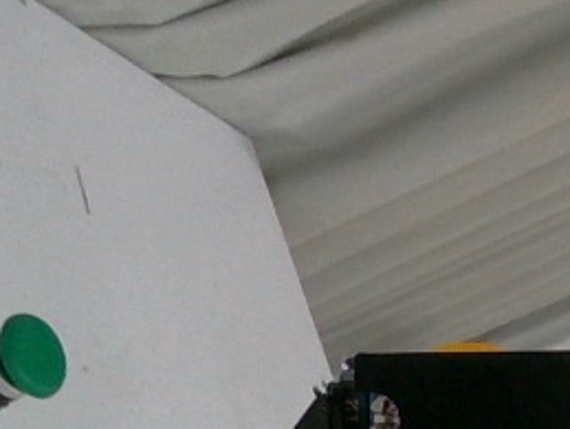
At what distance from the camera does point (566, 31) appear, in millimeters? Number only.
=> 937
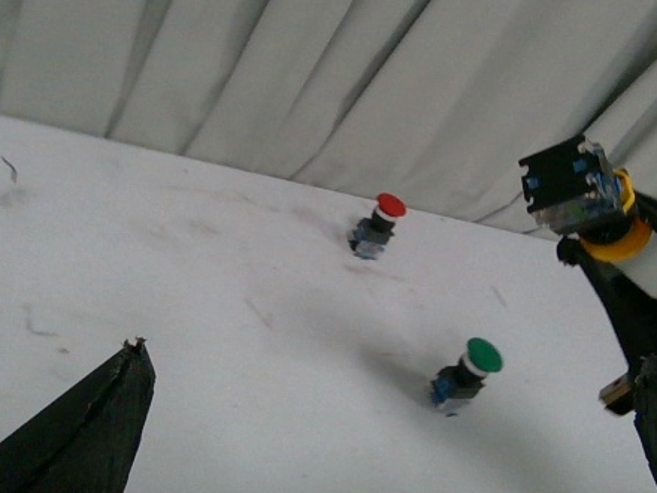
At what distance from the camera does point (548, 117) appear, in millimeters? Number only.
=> 786
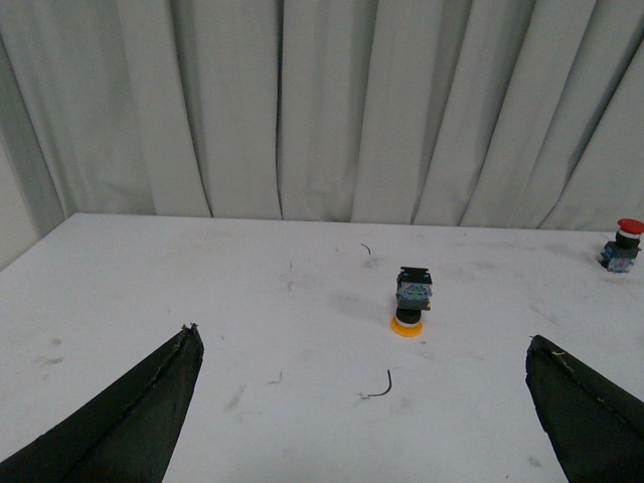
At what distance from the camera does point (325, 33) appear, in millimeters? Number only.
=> 529
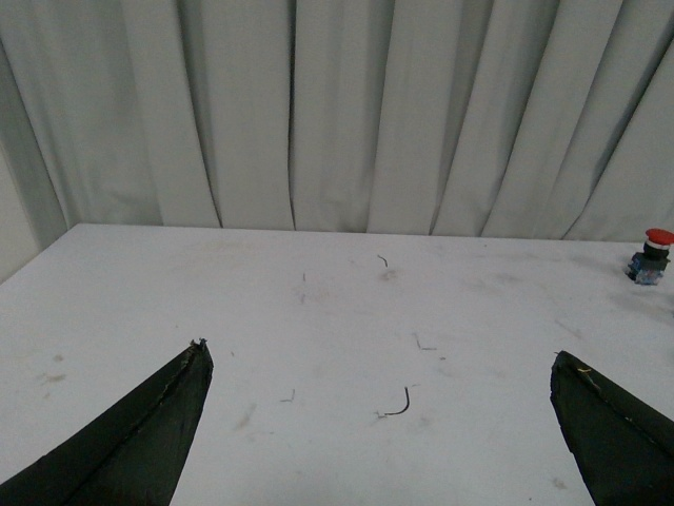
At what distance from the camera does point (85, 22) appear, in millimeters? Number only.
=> 525
